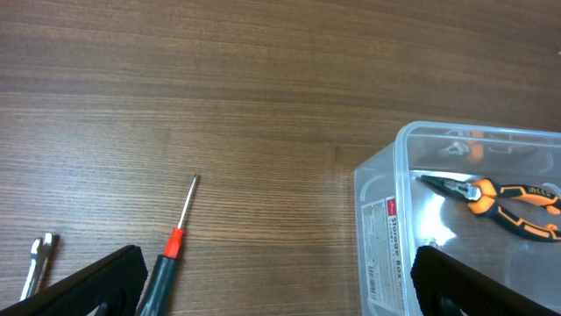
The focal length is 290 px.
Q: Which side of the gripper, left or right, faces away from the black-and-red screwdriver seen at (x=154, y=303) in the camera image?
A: right
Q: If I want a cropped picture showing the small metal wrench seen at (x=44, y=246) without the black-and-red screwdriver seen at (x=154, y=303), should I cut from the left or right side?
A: right
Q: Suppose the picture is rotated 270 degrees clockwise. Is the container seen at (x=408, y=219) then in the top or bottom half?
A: top
